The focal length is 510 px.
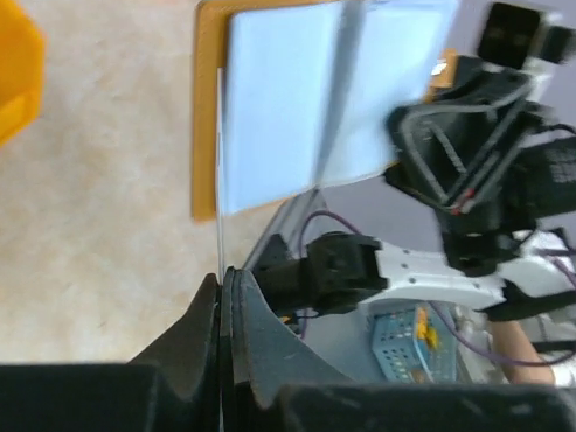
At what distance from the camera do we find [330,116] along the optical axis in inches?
10.23

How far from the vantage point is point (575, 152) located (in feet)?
1.286

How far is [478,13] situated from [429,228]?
0.348 meters

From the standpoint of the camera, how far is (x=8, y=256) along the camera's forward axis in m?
0.343

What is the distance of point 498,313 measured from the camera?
2.193ft

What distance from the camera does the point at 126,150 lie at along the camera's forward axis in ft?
1.603

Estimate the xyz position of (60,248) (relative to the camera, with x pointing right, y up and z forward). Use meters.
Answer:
(-0.183, -0.026, 0.387)

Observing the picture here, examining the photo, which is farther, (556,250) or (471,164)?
(556,250)

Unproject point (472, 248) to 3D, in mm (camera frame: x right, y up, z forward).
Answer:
(158, -28, 458)

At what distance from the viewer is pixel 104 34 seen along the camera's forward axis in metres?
0.505

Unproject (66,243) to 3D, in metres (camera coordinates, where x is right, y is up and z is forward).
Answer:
(-0.181, -0.022, 0.393)

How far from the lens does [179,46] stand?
0.631m

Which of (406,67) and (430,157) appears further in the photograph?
(430,157)

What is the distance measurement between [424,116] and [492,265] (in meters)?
0.227

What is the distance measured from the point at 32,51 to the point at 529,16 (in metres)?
0.338

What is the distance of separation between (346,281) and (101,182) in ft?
0.908

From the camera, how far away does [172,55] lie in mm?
610

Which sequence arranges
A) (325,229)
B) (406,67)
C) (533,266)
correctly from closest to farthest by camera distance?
(406,67) → (533,266) → (325,229)

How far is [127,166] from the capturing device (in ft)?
1.590

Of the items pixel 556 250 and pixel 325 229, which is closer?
pixel 556 250

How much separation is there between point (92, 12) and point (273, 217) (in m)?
0.369

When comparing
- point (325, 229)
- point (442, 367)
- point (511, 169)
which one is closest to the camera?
point (511, 169)

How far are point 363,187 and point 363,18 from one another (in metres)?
0.674
